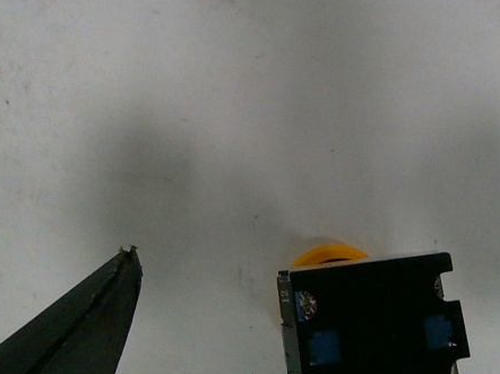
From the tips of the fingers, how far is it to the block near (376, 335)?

It's 0.022m.

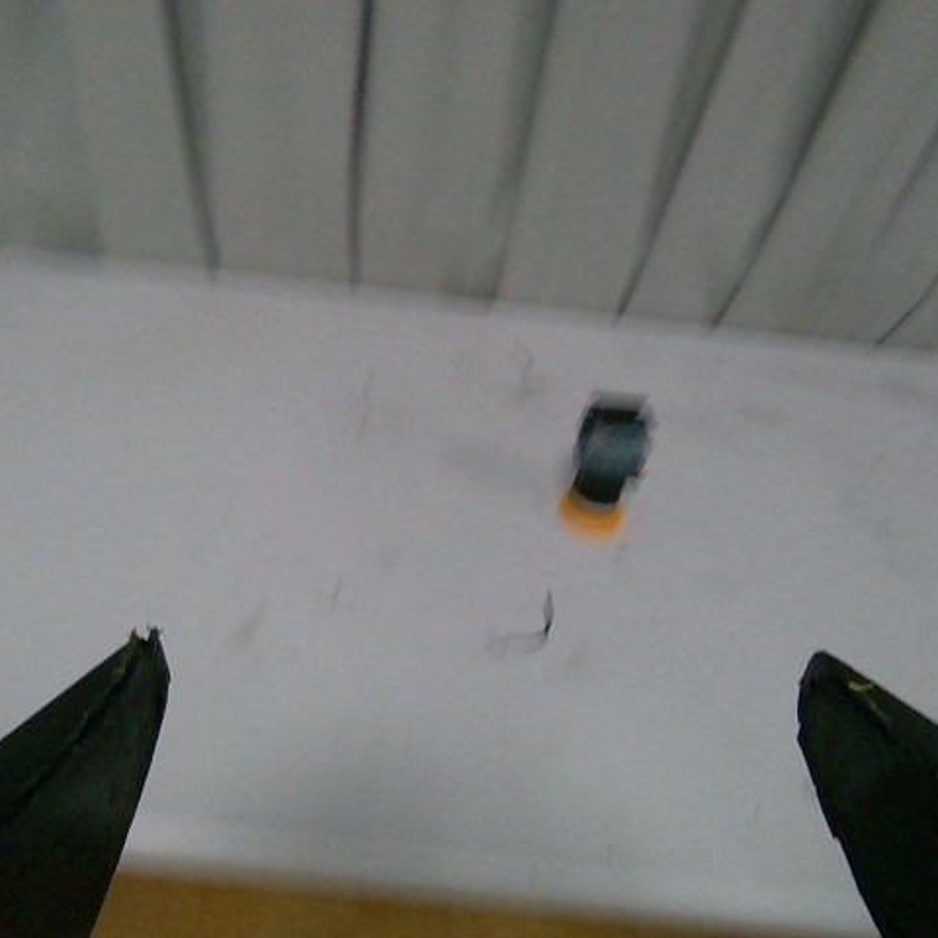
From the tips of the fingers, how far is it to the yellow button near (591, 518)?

It's 0.372m.

